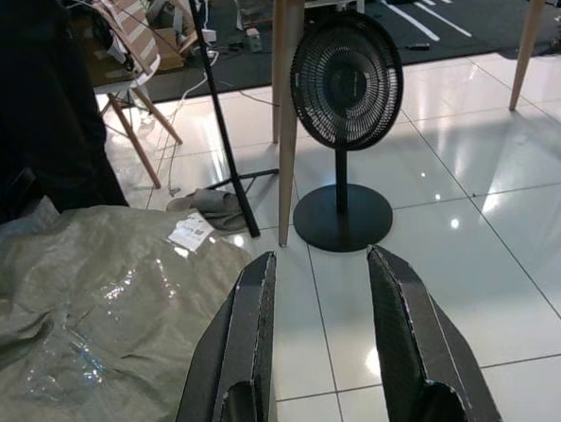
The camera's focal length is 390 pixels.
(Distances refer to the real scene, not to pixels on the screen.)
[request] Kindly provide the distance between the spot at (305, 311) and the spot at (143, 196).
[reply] ~77 cm.
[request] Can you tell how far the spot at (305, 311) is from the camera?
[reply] ~94 cm.
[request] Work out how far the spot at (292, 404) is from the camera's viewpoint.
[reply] ~78 cm.
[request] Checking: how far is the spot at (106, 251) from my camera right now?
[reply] ~67 cm.
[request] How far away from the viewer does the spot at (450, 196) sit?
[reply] ~120 cm.
